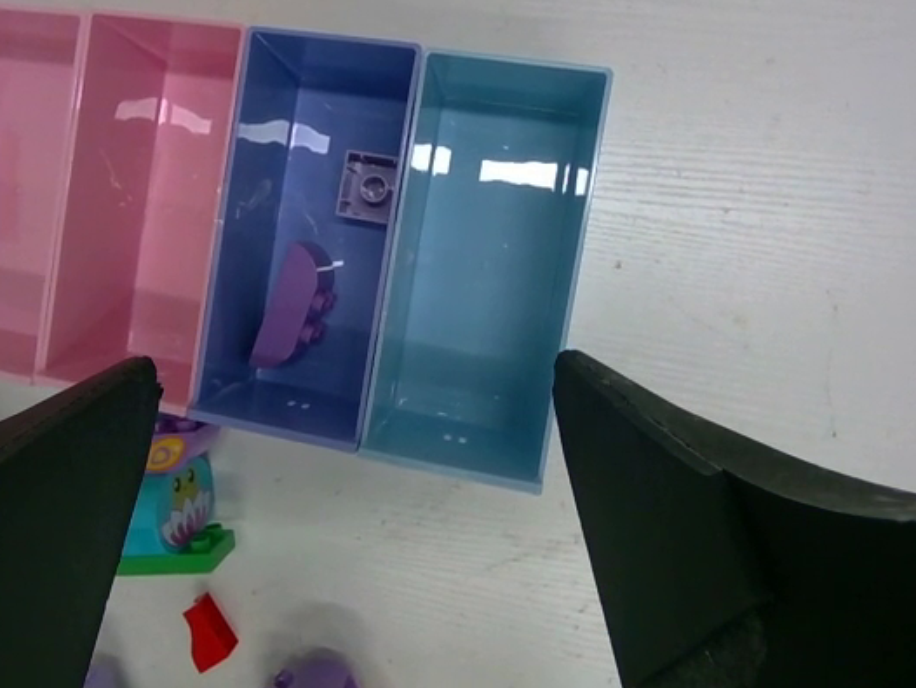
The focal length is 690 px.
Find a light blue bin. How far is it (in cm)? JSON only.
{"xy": [504, 145], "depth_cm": 33.6}
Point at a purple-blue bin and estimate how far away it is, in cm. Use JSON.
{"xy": [326, 101], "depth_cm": 35.0}
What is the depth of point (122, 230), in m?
0.350
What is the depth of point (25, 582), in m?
0.094
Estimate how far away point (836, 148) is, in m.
0.314
